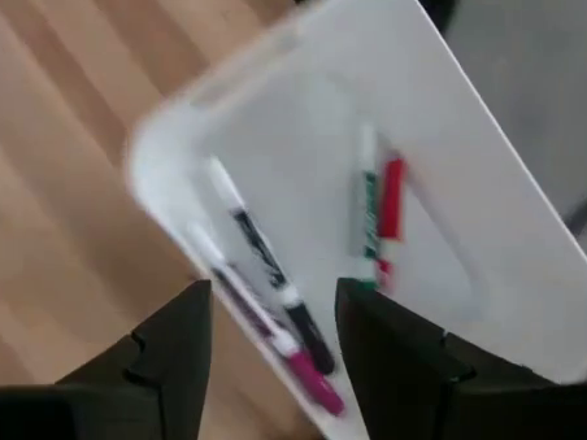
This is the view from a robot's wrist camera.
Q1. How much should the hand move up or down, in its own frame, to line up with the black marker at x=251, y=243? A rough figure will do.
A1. In gripper coordinates, the vertical correction needed to align with the black marker at x=251, y=243 is 4 centimeters down.

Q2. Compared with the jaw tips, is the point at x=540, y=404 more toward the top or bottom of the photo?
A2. The point at x=540, y=404 is closer to the bottom edge than the jaw tips.

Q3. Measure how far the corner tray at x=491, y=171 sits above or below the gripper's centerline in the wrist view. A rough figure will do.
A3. The up/down offset of the corner tray at x=491, y=171 from the tool axis, in the end effector's frame, is 1 centimeter up.

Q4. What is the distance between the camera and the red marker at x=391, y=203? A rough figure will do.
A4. Looking through the camera, the red marker at x=391, y=203 is about 23 centimeters away.

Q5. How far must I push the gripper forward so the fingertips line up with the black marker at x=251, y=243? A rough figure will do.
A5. The remaining forward travel before the fingers are even with the black marker at x=251, y=243 is 12 centimeters.

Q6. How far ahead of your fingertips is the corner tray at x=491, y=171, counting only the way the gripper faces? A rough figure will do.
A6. To be level with the corner tray at x=491, y=171, the gripper must still advance 9 centimeters.

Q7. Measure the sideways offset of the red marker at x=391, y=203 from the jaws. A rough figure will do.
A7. Taken left-right from the claw, the red marker at x=391, y=203 is located 7 centimeters right.

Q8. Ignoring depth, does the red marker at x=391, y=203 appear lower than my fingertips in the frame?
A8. No.

